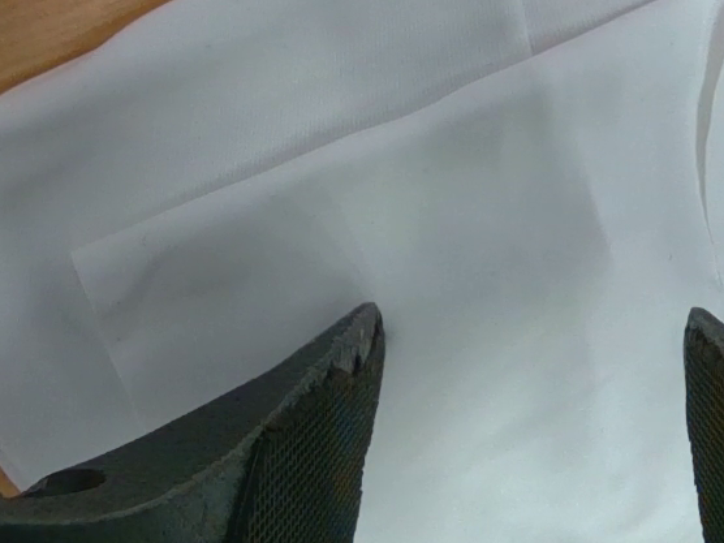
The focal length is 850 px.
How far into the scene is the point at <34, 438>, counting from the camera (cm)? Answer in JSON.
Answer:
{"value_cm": 14}
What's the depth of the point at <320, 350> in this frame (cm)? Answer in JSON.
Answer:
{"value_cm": 13}
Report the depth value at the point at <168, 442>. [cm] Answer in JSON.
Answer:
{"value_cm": 10}
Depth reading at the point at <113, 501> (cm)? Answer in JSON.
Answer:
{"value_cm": 8}
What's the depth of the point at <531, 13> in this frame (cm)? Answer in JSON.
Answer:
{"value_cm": 15}
